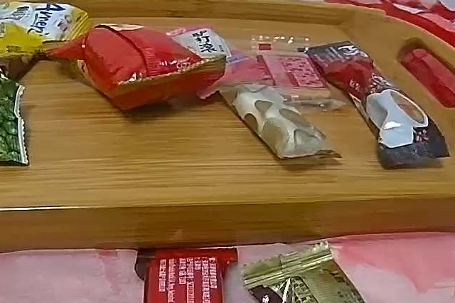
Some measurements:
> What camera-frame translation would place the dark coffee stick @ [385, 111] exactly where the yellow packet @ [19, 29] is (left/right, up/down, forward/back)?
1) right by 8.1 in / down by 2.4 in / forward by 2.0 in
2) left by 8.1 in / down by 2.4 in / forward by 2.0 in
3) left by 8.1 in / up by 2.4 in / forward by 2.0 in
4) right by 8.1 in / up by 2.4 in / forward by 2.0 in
3)
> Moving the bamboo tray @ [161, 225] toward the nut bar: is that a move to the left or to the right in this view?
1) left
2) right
2)
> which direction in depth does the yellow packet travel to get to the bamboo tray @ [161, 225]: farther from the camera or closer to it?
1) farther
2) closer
2)
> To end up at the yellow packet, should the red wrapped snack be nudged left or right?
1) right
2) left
2)
